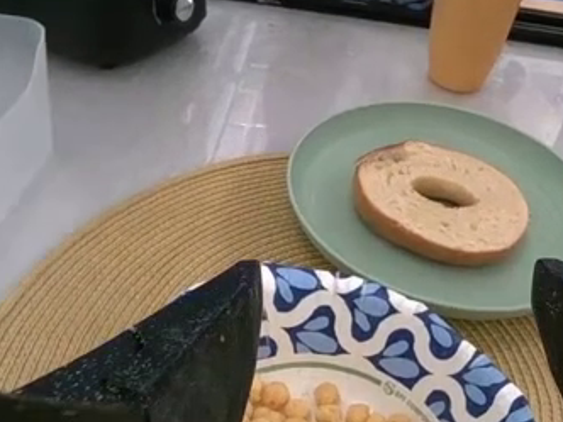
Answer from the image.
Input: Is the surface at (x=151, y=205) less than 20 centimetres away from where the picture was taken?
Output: No.
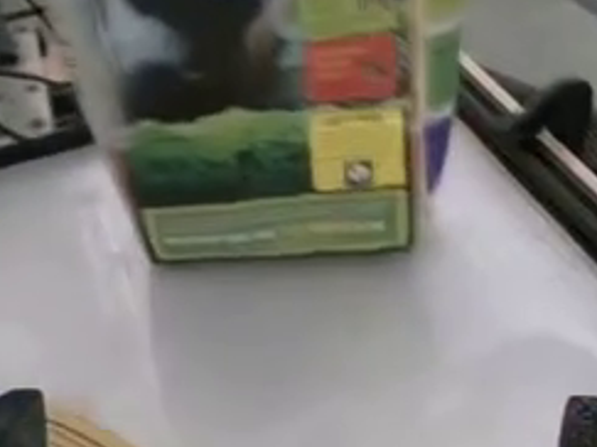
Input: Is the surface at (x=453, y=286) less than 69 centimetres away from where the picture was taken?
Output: Yes.
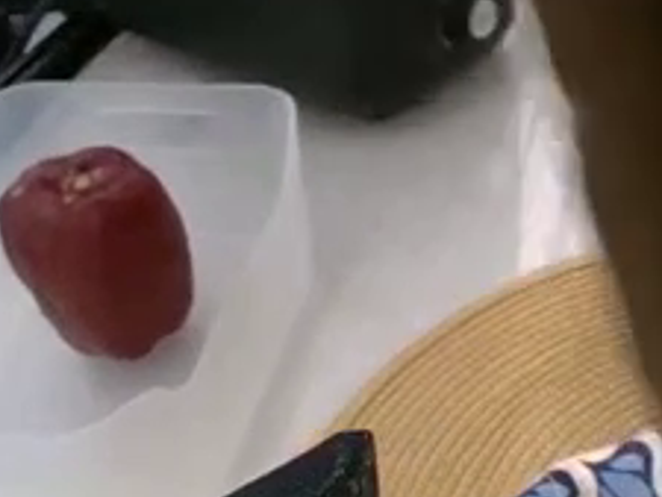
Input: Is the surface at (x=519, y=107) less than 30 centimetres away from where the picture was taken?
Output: No.
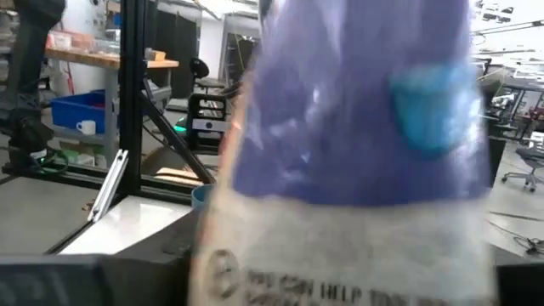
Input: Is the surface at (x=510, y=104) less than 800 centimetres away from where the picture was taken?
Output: Yes.
